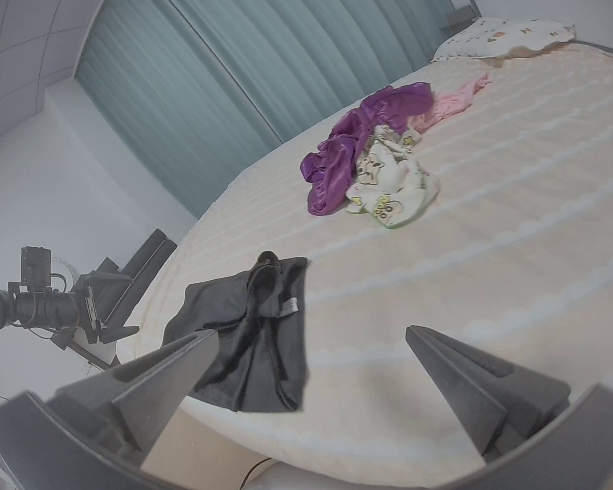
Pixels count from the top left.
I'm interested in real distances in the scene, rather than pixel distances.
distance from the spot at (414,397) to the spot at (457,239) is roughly 152 millimeters
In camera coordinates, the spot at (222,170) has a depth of 1962 millimeters.
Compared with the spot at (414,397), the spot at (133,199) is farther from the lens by 1746 millimeters.
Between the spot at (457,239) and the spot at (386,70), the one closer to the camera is the spot at (457,239).
